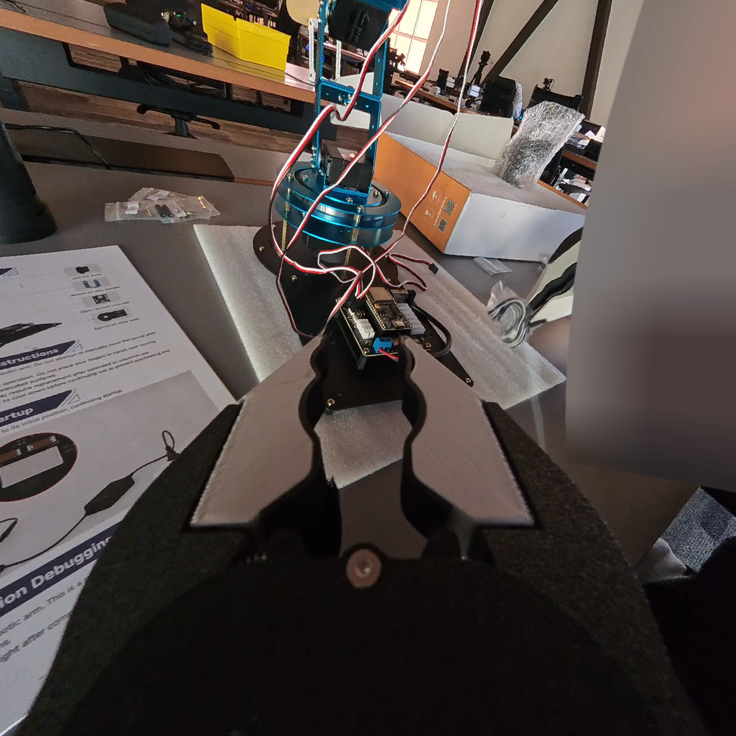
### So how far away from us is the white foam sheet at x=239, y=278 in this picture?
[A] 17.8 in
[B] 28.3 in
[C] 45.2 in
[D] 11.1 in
[D] 11.1 in

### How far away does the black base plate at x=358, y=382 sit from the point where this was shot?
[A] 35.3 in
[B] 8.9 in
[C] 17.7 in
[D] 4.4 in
[B] 8.9 in

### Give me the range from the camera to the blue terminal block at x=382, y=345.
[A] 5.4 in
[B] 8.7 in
[B] 8.7 in

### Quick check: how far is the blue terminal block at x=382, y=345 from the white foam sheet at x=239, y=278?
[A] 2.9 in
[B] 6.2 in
[B] 6.2 in

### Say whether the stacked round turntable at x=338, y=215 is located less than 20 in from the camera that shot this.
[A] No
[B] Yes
[B] Yes

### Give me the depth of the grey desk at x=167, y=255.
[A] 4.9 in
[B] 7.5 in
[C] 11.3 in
[C] 11.3 in

